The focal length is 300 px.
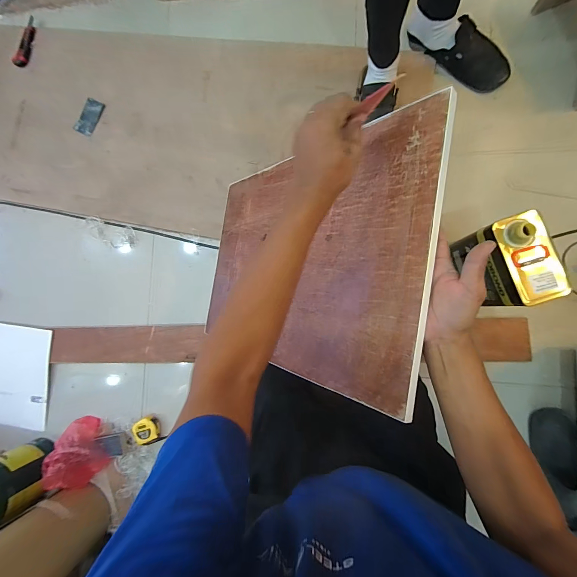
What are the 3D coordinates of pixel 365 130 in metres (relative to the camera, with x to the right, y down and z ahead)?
(0.126, -0.258, 0.485)

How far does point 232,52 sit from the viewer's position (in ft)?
2.846

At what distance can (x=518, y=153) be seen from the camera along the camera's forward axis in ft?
2.654

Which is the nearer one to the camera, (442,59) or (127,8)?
(442,59)

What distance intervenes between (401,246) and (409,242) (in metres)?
0.011

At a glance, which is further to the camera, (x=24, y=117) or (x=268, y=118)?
(x=24, y=117)

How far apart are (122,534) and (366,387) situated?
307 millimetres

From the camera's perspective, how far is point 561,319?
72.3cm

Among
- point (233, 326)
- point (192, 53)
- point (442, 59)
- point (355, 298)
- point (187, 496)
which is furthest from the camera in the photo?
point (192, 53)

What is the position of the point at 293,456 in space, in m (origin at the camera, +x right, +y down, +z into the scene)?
(0.010, 0.305, 0.538)

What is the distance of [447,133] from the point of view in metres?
0.386

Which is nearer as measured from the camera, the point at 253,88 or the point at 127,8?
the point at 253,88

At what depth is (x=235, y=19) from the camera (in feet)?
3.083

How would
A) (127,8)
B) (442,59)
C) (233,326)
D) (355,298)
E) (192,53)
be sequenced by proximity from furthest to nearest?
(127,8) > (192,53) > (442,59) > (355,298) > (233,326)

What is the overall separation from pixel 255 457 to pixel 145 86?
3.500ft

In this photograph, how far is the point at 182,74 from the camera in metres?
0.892

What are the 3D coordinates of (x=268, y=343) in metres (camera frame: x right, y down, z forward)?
(-0.024, 0.067, 0.362)

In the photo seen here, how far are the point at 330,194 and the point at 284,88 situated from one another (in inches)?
26.23

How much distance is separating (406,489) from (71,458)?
0.887 m

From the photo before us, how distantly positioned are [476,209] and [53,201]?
1.267 m

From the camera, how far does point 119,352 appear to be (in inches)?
35.43

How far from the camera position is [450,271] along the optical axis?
0.376m

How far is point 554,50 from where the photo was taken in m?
0.784
